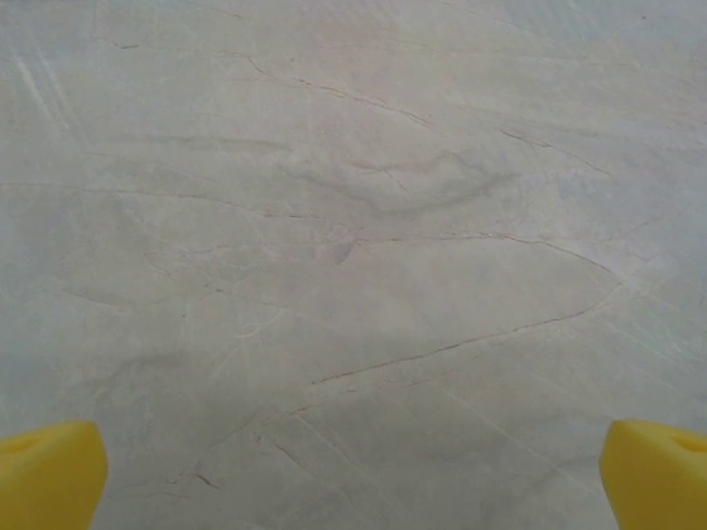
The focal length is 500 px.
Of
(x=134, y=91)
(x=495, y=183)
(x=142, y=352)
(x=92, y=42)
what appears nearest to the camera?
(x=142, y=352)

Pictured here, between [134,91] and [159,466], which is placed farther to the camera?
[134,91]

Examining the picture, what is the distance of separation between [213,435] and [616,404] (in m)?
0.123

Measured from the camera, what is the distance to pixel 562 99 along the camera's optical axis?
0.248 meters

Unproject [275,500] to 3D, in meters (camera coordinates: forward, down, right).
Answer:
(0.134, 0.064, -0.021)

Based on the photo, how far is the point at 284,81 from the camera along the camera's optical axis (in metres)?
0.247

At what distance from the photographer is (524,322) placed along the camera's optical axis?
17.0 centimetres

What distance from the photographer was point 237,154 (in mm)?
214

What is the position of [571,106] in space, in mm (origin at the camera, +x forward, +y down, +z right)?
(244, -79, 108)

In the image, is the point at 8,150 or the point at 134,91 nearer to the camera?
the point at 8,150

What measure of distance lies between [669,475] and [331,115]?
196 mm

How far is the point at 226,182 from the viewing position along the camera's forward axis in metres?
0.204

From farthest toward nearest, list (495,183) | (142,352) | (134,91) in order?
(134,91), (495,183), (142,352)

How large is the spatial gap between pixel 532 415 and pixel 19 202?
0.204m

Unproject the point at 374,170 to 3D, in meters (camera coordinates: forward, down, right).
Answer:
(0.212, -0.040, 0.009)

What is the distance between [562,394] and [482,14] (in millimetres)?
237

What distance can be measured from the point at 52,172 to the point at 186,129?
5.8 cm

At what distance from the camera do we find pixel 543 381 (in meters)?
0.157

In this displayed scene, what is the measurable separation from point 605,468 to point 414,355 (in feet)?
0.238

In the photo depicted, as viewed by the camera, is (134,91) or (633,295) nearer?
(633,295)

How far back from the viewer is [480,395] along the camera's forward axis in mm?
154

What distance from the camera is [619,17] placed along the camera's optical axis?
11.82 inches

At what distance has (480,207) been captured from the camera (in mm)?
201
